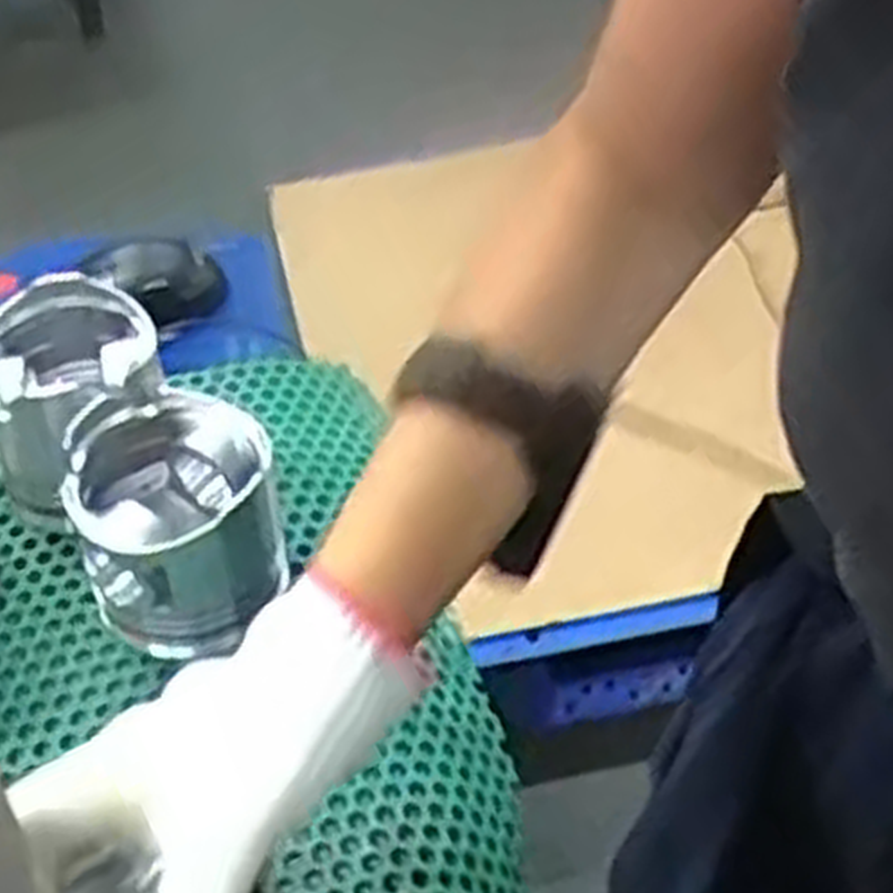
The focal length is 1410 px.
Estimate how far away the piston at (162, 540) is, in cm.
64.7
